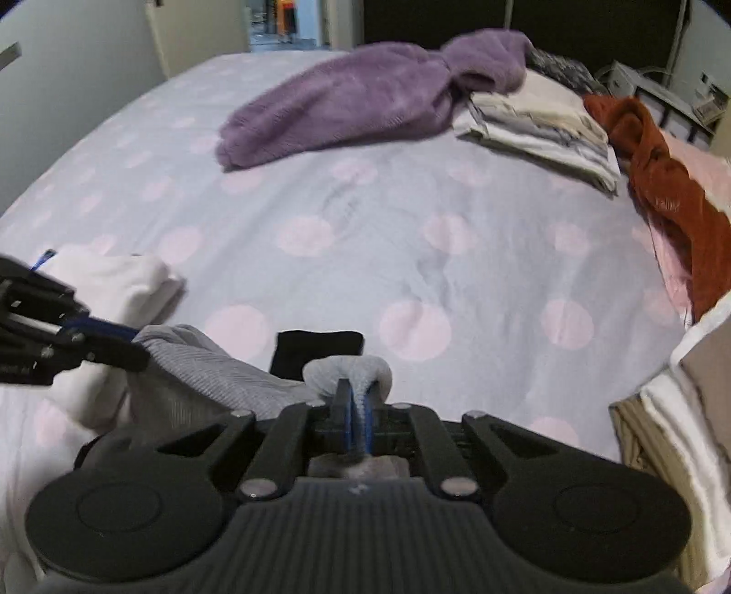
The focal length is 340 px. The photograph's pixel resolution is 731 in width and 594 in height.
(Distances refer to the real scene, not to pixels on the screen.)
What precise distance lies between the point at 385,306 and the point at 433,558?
0.316m

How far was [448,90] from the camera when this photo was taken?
1.762 feet

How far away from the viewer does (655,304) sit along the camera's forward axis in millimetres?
348

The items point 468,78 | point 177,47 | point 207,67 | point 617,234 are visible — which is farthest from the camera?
point 177,47

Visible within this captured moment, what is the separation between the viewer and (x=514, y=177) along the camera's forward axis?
488mm

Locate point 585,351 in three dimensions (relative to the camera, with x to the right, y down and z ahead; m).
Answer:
(0.247, 0.047, 0.318)

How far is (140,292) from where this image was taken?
1.020 feet

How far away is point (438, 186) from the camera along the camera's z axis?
1.537 ft

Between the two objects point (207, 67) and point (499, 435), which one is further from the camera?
point (207, 67)

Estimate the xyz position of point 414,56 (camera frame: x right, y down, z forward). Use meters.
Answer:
(0.103, -0.491, 0.531)

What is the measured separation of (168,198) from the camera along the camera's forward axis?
0.477 m

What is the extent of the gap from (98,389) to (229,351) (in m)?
0.148

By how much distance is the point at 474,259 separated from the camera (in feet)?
1.278

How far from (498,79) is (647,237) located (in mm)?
380

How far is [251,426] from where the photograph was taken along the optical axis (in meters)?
0.081

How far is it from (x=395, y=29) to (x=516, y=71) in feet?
5.259

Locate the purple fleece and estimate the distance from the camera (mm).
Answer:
(357,105), 498 mm

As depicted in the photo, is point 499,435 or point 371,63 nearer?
point 499,435
